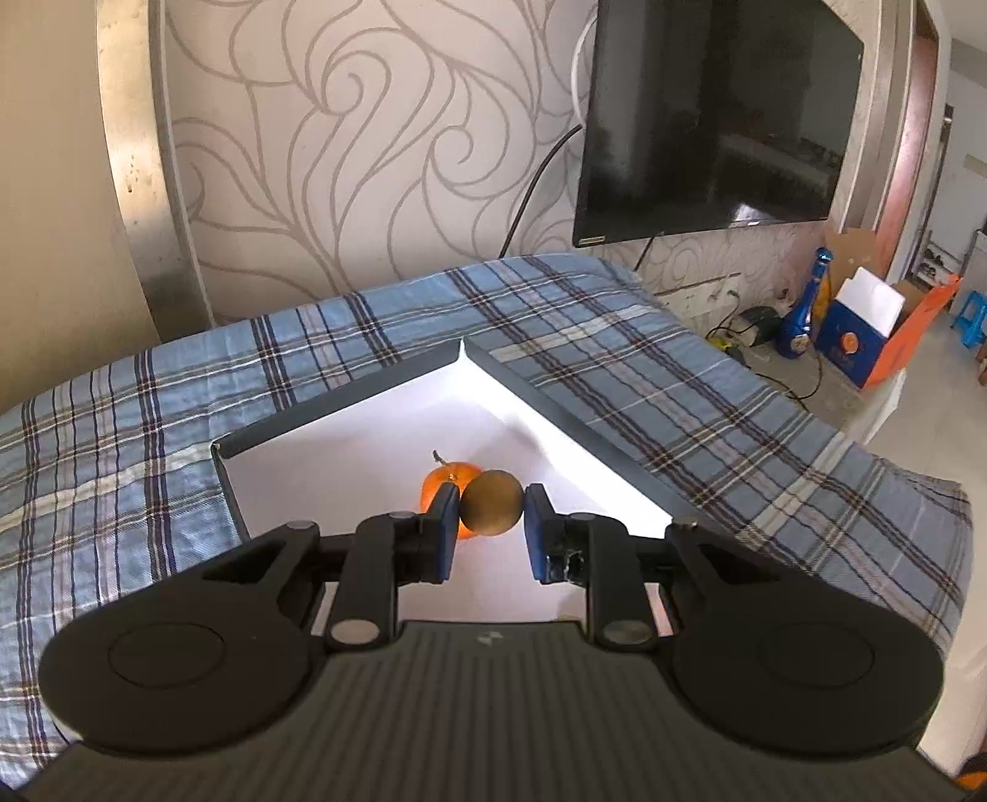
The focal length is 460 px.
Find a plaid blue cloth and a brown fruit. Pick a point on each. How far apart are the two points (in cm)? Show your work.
Plaid blue cloth: pixel (111, 496), depth ≈ 21.9 cm
Brown fruit: pixel (491, 505), depth ≈ 14.2 cm
Offset across the image ≈ 25.3 cm
Depth offset = 21.9 − 14.2 = 7.7 cm
Straight-line distance = √(offset across the image² + depth offset²) = √(25.3² + 7.7²) = 26.4 cm
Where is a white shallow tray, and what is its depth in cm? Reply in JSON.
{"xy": [344, 458], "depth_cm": 25.8}
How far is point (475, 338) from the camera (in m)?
0.37
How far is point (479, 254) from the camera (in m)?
0.60
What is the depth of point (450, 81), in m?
0.43
